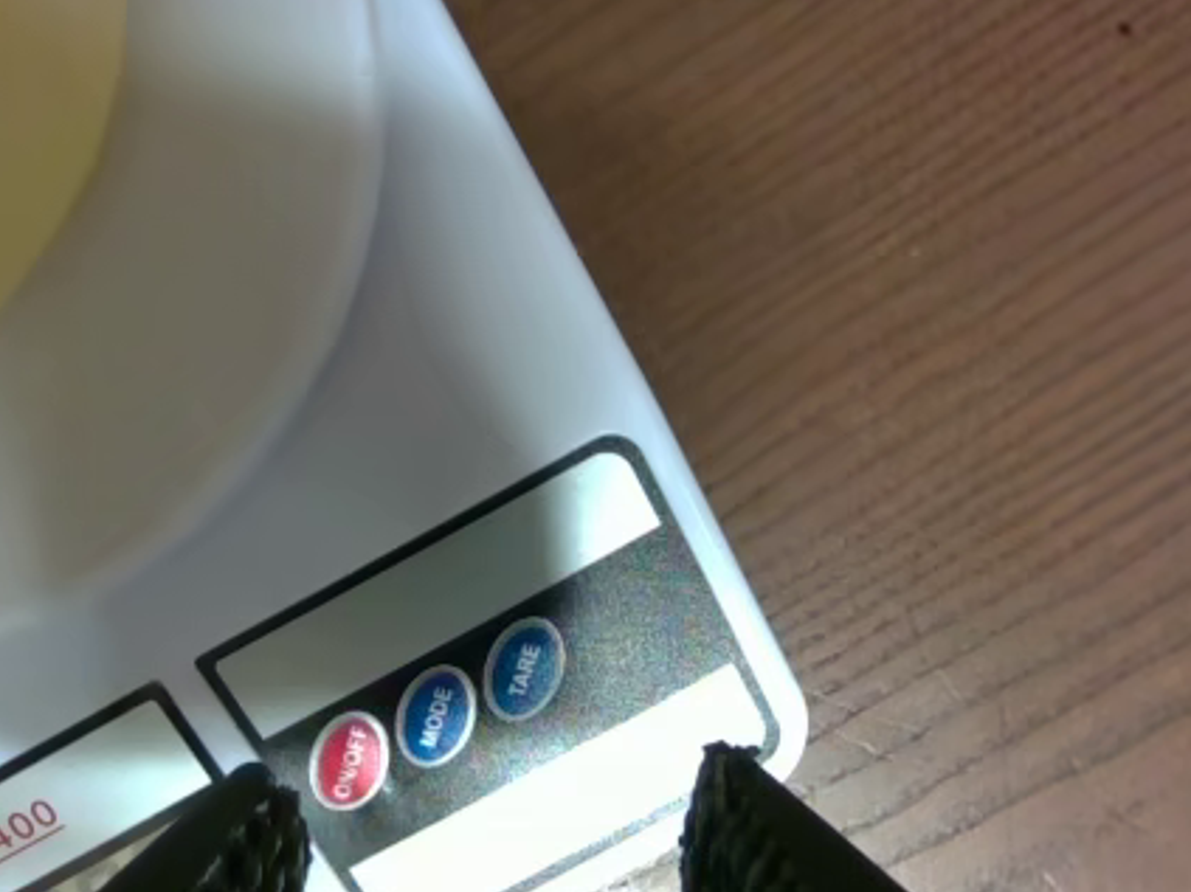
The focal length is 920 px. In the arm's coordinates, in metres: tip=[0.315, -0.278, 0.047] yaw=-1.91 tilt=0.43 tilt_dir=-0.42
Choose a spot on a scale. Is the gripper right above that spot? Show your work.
Scale: pixel (446, 623)
Going straight down, the gripper lands at: (476, 720)
Offset right in the picture ~ -0.005 m
Offset up in the picture ~ 0.014 m
Picture right, in the arm's axes = (cos(yaw), sin(yaw)) = (cos(-1.91), sin(-1.91)) = (-0.333, -0.943)
Picture up, in the arm's axes = (-sin(yaw), cos(yaw)) = (0.943, -0.333)
Move = offset right * picture right + offset up * picture up = -0.005 * (-0.333, -0.943) + 0.014 * (0.943, -0.333) = (0.015, 0.000) m
New position = tip + move = (0.315, -0.278) + (0.015, 0.000) = (0.330, -0.278) m
Length of the move = sqrt(0.015**2 + 0.000**2) = 0.015 m
Lined up (within 0.02 m)? 0.015 < 0.02, so yes
